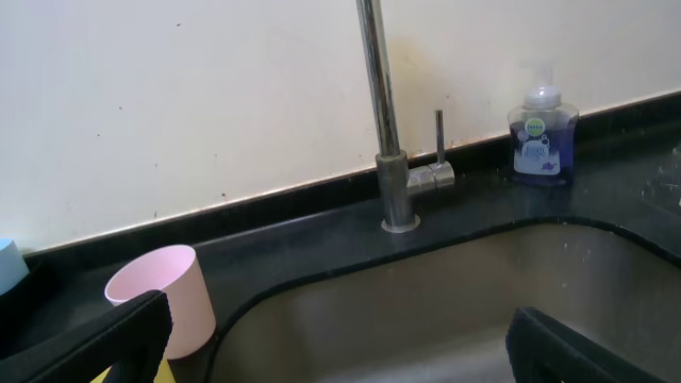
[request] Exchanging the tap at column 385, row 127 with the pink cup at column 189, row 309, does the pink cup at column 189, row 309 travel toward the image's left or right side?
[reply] right
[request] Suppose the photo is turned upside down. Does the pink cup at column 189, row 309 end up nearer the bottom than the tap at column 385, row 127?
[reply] no
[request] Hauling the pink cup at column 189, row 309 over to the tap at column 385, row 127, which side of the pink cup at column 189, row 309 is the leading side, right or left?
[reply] right
